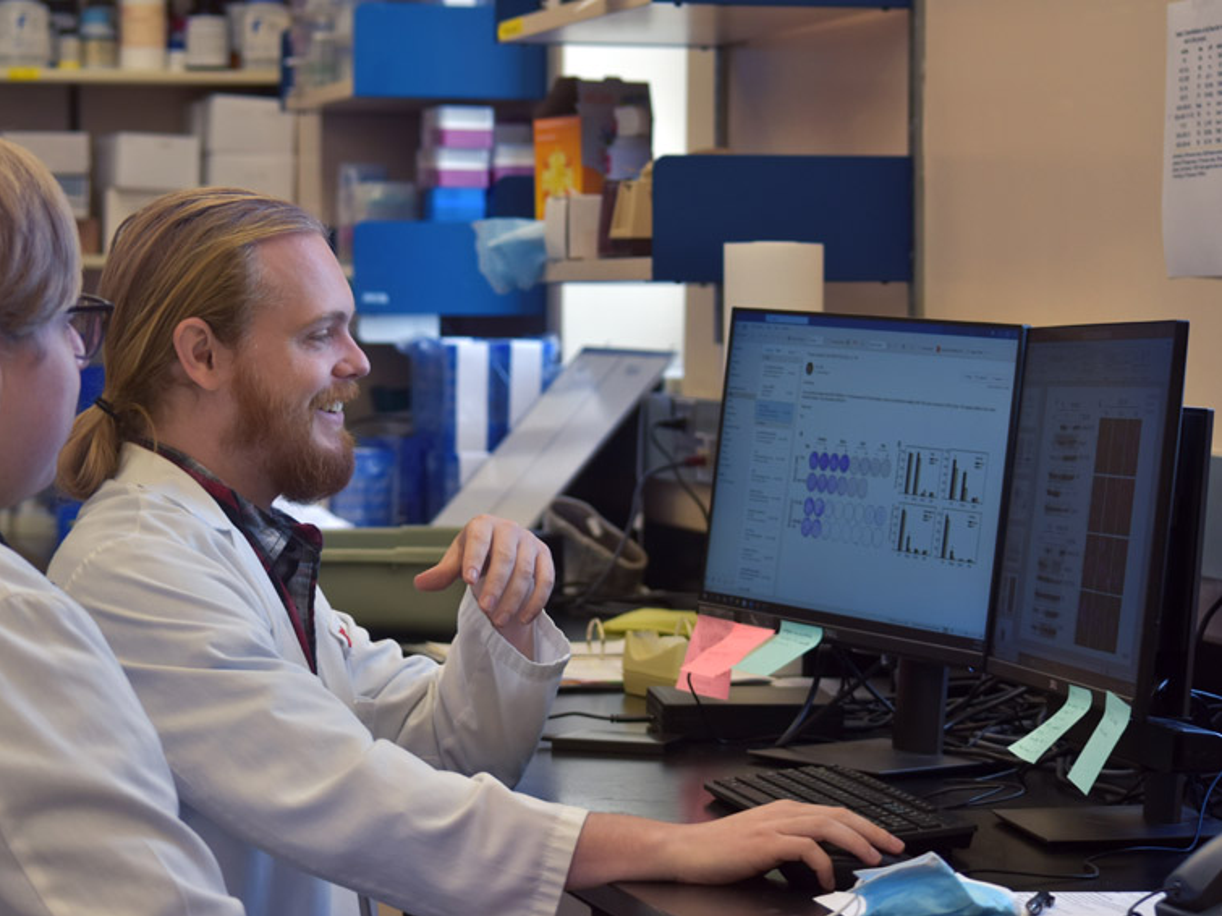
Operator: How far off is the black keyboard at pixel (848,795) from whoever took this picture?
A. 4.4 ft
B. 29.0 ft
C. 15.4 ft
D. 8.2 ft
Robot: D
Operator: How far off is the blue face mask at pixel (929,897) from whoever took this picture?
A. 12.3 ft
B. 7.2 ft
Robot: B
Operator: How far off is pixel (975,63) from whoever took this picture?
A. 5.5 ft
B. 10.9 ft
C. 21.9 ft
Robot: B
